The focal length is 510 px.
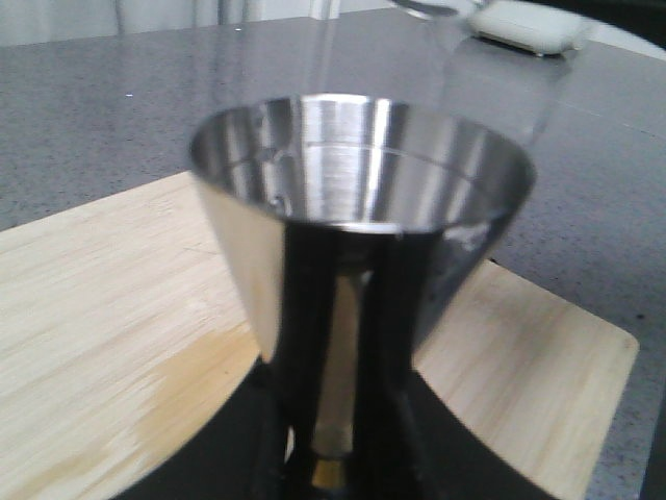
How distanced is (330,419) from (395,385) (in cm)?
1.1

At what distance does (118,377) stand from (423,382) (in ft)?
0.506

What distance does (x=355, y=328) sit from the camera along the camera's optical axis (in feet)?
0.205

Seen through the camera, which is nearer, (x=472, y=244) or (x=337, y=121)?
(x=472, y=244)

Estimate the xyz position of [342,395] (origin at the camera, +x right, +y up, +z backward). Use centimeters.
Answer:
(0.1, -2.4, -7.3)

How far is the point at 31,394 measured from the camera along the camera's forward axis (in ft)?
0.617

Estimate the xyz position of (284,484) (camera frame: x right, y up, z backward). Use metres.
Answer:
(-0.008, -0.041, -0.083)

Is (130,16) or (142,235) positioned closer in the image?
(142,235)

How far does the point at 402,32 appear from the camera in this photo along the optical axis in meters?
0.883

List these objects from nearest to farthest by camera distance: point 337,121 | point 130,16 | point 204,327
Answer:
point 337,121, point 204,327, point 130,16

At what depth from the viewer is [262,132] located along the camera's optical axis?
0.085m

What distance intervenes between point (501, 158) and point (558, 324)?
215 mm

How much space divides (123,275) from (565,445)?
0.681 feet

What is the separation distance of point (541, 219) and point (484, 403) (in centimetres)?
22.8

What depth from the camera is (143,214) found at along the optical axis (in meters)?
0.290

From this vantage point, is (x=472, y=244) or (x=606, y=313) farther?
(x=606, y=313)

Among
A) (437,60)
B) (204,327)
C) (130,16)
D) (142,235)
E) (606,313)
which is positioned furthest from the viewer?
(437,60)

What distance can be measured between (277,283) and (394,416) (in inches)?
1.24

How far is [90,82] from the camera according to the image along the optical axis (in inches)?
18.90

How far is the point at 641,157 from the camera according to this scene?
561mm

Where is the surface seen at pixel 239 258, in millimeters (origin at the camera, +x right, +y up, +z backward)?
(-12, -4, -65)

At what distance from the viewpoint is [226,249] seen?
0.069m

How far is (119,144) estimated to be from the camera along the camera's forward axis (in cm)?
39.3
